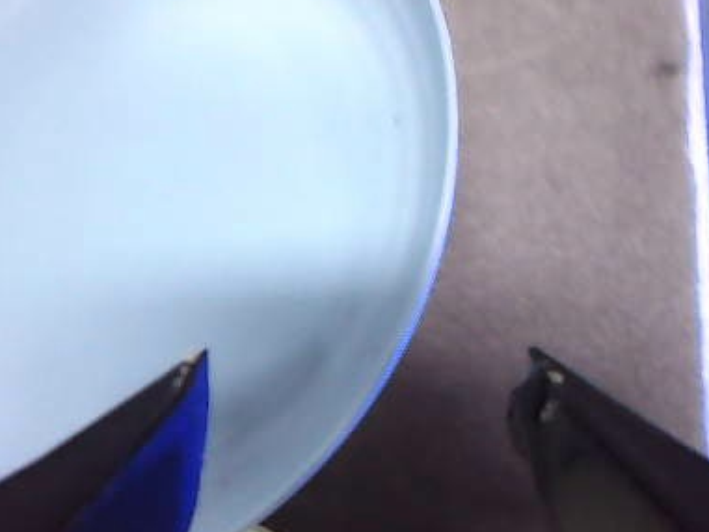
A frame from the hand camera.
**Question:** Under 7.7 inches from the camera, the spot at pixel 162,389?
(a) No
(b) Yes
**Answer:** b

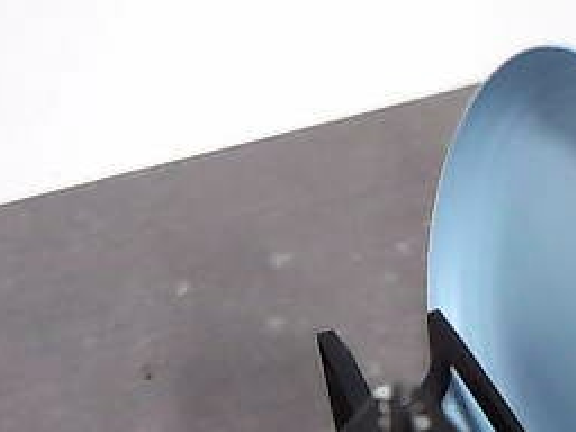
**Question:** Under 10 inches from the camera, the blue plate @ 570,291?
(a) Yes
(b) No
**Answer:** b

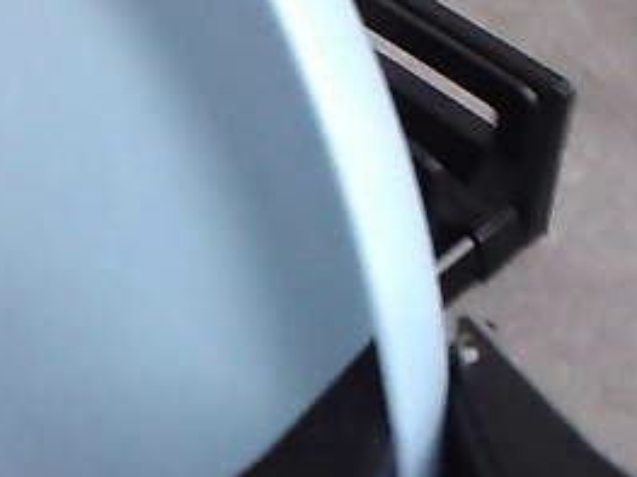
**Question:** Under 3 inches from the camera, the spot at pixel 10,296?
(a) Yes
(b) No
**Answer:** b

